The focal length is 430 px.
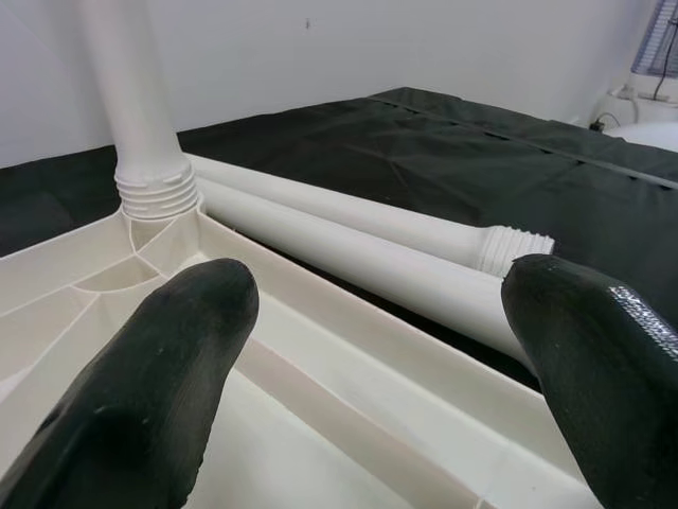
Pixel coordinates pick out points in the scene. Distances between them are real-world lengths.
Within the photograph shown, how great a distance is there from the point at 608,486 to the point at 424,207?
293mm

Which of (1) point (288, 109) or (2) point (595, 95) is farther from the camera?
(2) point (595, 95)

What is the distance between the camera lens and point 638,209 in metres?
0.367

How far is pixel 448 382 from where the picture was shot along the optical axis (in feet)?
0.633

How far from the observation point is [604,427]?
0.224 feet

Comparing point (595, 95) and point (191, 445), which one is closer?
point (191, 445)

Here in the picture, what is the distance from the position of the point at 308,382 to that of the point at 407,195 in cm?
22.0

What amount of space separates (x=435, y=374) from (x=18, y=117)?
1.233 ft

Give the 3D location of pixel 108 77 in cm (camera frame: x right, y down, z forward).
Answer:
(-12.6, -9.4, 22.6)

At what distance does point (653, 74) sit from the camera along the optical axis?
44.61 inches

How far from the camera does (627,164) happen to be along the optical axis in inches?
17.47

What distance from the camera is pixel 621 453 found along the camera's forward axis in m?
0.065

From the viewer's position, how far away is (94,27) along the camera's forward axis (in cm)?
21.2

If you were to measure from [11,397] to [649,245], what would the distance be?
40.3cm

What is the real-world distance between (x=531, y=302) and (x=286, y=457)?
0.140 metres

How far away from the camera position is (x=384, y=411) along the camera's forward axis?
0.647 ft

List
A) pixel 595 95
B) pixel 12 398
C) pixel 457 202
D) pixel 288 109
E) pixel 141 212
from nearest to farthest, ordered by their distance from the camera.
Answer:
pixel 12 398 → pixel 141 212 → pixel 457 202 → pixel 288 109 → pixel 595 95

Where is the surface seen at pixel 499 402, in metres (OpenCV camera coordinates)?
(0.065, 0.062, 0.180)

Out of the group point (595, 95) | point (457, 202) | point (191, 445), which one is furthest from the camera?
point (595, 95)

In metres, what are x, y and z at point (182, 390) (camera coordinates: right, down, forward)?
(-0.024, 0.020, 0.064)

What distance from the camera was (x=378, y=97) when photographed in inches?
25.34

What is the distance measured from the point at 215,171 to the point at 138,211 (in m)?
0.100

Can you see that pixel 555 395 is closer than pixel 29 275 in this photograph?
Yes
